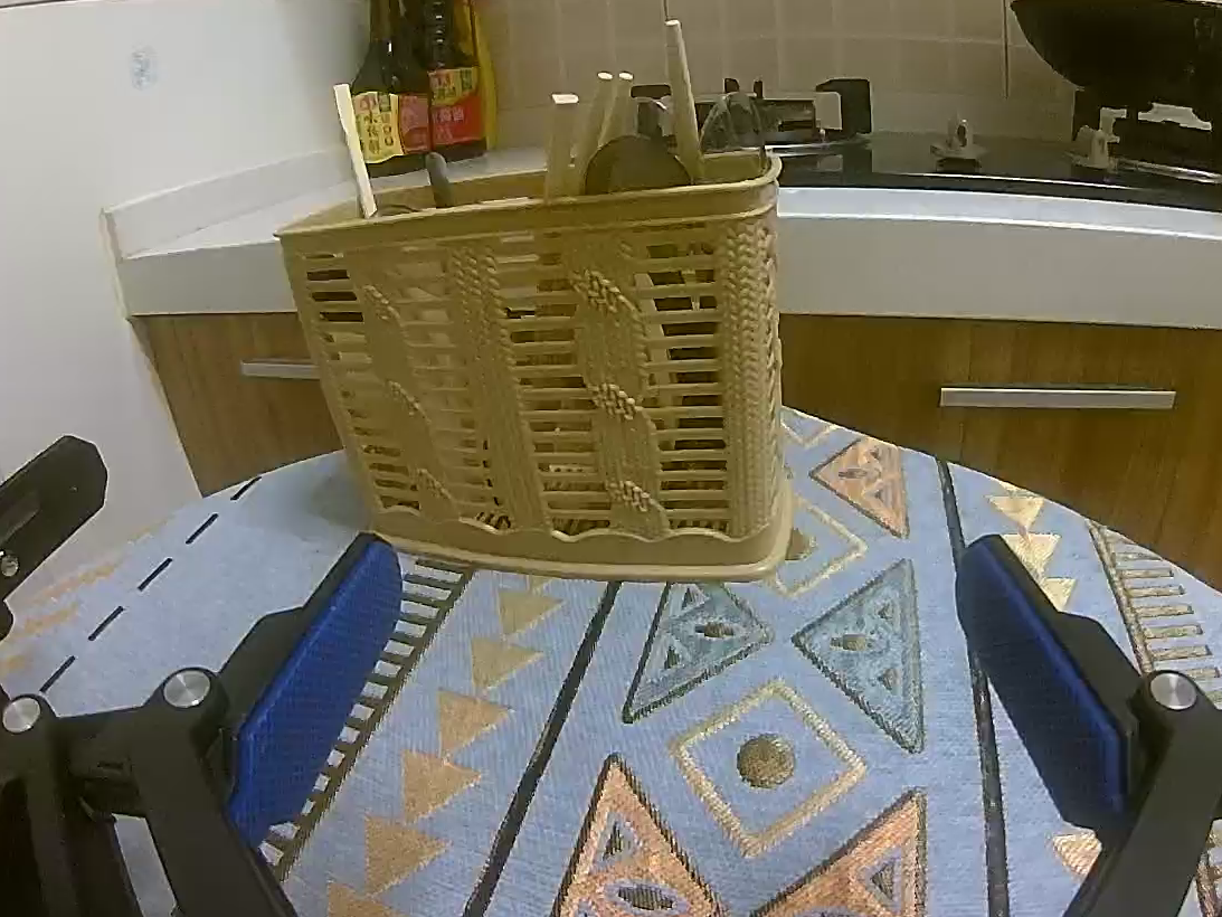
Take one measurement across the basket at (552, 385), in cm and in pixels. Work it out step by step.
True size ≈ 16.1 cm
Edge pixels: (528, 173), (541, 571)
Size in pixels = √((541 − 528)² + (571 − 173)²) = 398 px
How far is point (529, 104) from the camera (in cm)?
91.9
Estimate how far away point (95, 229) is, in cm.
41.3
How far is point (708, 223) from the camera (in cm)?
19.6
